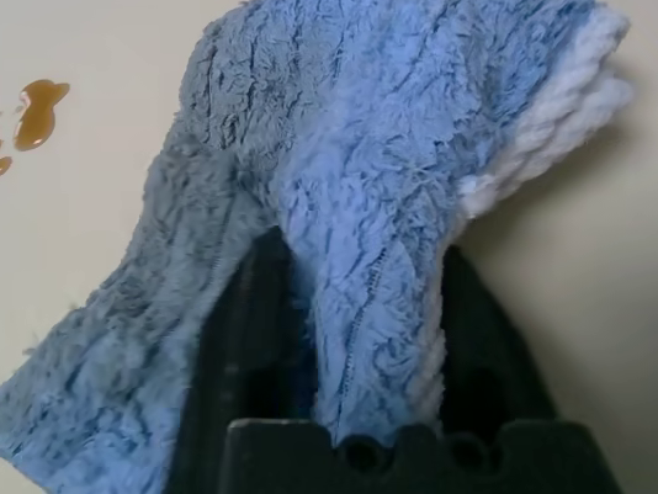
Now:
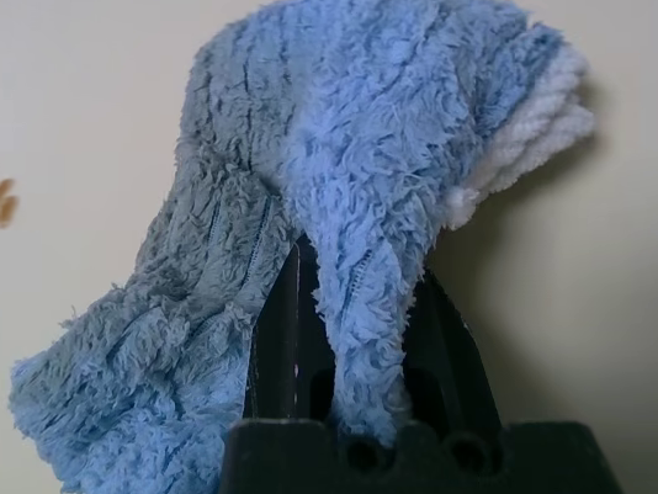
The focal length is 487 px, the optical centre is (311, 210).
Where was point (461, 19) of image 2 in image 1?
moved
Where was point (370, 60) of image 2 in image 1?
moved
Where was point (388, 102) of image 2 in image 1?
moved
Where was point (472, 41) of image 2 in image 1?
moved
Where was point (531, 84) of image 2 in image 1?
moved
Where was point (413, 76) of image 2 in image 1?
moved
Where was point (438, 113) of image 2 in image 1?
moved
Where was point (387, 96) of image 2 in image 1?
moved
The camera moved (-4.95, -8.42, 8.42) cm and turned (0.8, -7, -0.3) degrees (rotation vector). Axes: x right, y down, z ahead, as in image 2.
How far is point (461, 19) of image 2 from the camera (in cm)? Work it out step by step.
Match in image 1: it moved, so can't triangulate
Estimated depth: about 10.0 cm
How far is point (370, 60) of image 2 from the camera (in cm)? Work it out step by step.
Match in image 1: it moved, so can't triangulate
Estimated depth: about 10.1 cm
